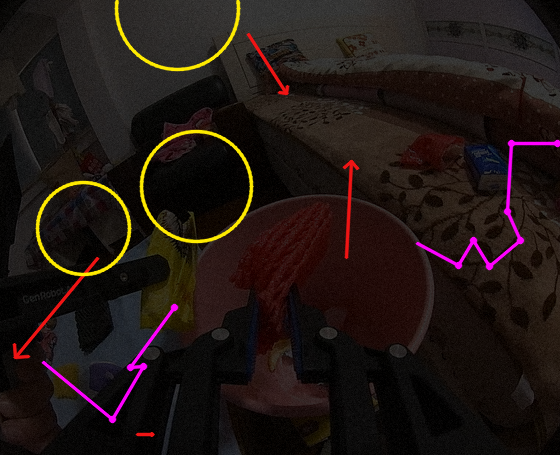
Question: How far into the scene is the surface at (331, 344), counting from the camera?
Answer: 6.9 cm from the camera.

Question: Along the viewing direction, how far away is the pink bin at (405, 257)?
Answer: Looks like 18.0 cm.

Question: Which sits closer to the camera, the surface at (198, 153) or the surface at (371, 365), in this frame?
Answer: The surface at (371, 365), by the look of it.

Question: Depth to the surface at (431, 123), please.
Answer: Roughly 35.8 cm.

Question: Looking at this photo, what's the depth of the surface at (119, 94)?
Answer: It's roughly 127.9 cm from the lens.

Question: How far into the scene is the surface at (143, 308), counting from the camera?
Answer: Around 11.8 cm.

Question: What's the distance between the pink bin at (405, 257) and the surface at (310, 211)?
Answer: Roughly 10.8 cm in a straight line.

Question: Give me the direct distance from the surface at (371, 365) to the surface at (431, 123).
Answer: About 48.8 cm.

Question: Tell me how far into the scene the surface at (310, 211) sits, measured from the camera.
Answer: Somewhere near 14.0 cm.

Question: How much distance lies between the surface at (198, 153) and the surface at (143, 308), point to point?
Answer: Straight line: 122.3 cm.

